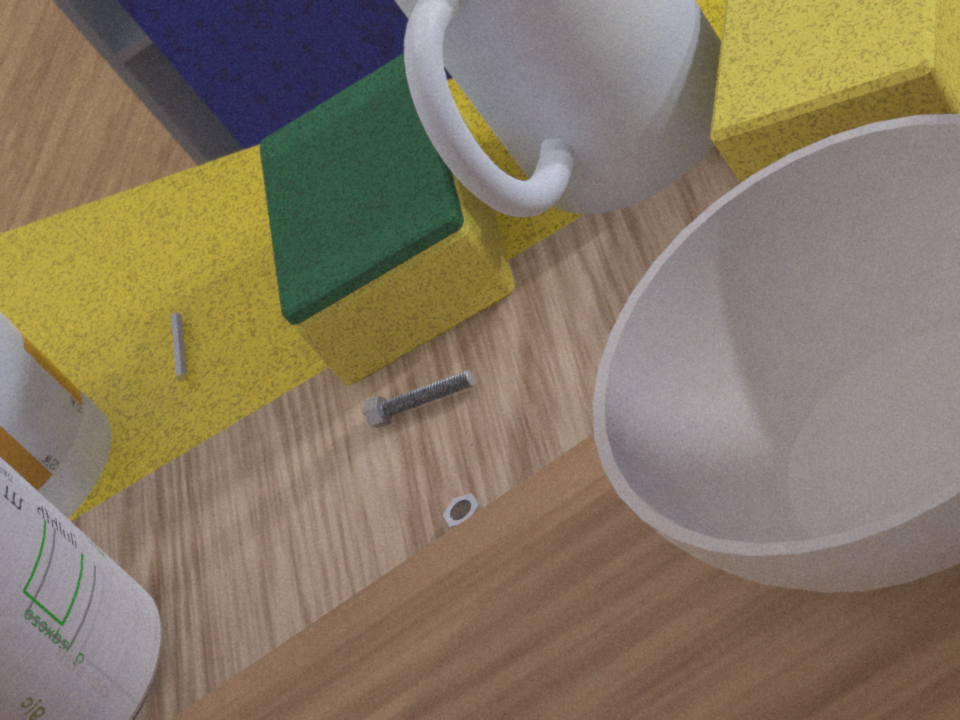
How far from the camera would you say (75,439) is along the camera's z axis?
68.4 cm

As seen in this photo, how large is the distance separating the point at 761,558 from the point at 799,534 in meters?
0.057

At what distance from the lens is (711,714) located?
482 millimetres

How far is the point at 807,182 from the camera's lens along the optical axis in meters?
0.513

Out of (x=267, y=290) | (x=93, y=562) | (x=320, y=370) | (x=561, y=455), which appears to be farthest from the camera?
(x=267, y=290)

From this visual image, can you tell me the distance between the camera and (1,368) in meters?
0.662

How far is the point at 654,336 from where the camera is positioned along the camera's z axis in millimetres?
510

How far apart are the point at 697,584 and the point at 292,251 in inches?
7.57

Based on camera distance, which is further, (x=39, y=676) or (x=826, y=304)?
(x=39, y=676)

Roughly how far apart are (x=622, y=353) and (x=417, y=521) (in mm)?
115

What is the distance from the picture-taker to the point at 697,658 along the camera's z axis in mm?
495

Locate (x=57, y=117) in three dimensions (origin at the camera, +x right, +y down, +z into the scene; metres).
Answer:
(-0.541, -0.311, 2.816)

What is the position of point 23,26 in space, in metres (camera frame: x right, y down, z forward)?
(-0.633, -0.463, 3.049)

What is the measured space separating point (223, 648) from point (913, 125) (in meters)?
0.240

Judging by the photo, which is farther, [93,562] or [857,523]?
[93,562]

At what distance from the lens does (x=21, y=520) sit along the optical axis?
57.6 cm

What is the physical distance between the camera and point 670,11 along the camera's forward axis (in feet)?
2.009
